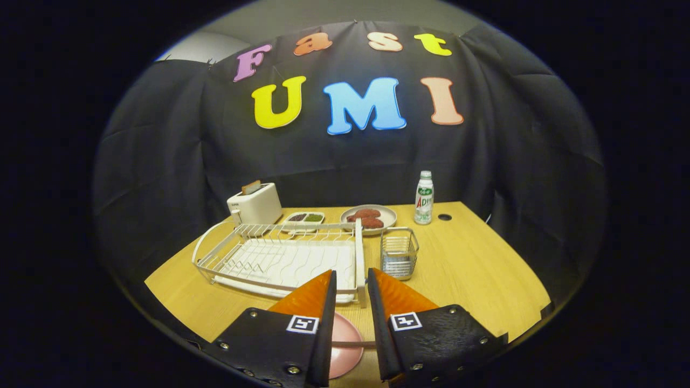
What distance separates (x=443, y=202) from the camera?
740 millimetres

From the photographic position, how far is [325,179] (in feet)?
2.522

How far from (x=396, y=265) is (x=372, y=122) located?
0.615 metres

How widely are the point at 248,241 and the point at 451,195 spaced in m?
0.856

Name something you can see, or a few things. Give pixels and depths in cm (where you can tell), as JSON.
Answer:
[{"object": "thin spoon handle", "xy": [353, 344]}, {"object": "wooden counter", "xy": [474, 264], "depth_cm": 32.1}]

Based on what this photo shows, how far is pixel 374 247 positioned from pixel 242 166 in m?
0.785

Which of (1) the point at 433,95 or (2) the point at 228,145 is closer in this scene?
(1) the point at 433,95

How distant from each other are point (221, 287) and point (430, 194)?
0.676m

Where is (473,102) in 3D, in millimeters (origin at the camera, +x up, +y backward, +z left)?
(525, -534, -569)

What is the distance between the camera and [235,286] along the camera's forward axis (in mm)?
310

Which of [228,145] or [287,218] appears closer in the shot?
[287,218]

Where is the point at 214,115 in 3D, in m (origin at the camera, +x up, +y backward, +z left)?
(0.573, -0.674, 0.794)

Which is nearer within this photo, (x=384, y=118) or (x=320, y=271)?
(x=320, y=271)

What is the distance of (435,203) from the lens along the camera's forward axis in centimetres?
71.1

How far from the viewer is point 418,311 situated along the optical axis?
7.3 cm

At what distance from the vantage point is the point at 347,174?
0.750 m

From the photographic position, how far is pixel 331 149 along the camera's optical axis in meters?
0.718

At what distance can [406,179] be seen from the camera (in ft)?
2.385
